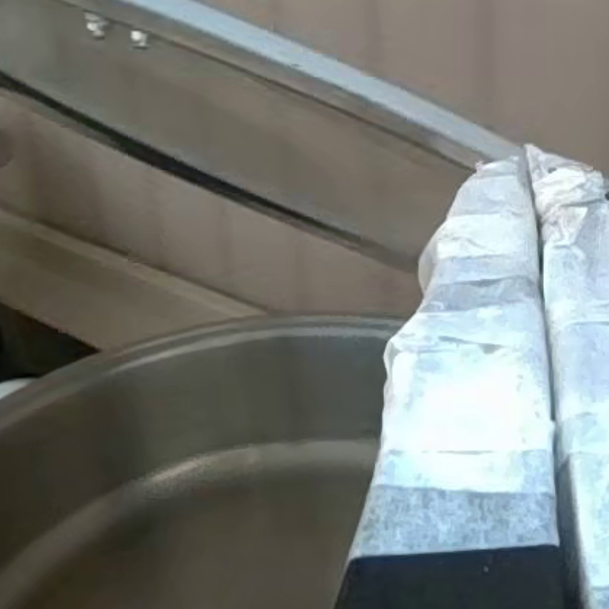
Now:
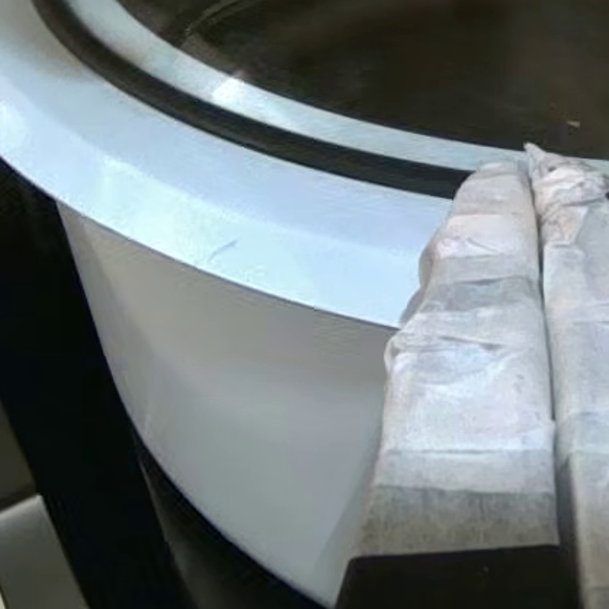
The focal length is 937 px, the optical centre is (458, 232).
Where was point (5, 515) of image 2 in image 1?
out of view
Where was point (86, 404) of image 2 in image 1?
out of view
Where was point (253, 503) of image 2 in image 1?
out of view
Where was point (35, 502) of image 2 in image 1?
out of view
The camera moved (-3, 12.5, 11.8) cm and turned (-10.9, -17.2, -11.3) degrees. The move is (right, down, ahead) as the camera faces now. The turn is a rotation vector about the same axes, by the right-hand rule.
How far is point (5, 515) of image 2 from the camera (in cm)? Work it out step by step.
In image 1: out of view, so can't triangulate
Estimated depth ≈ 23.0 cm
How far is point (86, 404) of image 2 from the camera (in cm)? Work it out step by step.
In image 1: out of view, so can't triangulate
Estimated depth ≈ 25.9 cm
